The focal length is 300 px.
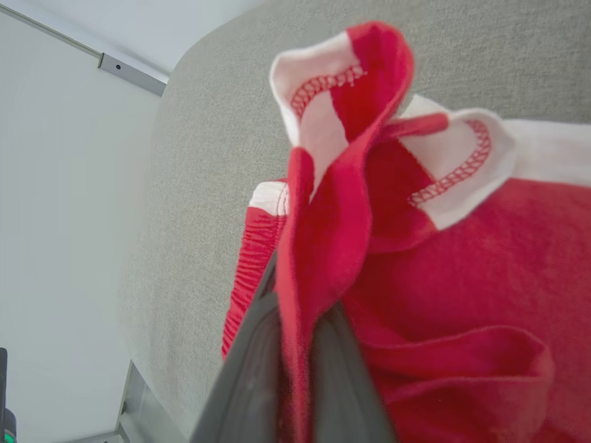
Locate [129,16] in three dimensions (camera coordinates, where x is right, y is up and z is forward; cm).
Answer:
(-34.5, 42.6, 65.7)

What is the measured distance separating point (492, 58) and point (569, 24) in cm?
2.9

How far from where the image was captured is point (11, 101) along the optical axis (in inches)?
29.94

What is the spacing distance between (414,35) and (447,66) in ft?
0.123

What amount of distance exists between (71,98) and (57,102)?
0.110 ft

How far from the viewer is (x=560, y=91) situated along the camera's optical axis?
115 mm

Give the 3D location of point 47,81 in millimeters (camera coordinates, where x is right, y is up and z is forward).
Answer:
(-632, 357, 794)

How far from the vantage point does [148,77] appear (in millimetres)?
904

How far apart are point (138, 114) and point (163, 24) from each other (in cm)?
33.1

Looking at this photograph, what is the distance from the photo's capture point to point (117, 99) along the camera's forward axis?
87.6 cm

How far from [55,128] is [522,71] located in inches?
40.23

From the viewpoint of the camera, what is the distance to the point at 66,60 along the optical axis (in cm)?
80.7

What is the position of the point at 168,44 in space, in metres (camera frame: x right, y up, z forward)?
(-0.290, 0.403, 0.721)

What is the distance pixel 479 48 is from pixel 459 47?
11 millimetres

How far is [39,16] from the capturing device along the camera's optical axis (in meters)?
0.732

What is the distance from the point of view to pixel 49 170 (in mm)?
833

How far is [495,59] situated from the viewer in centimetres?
13.9

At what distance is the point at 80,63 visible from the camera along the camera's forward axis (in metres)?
0.825
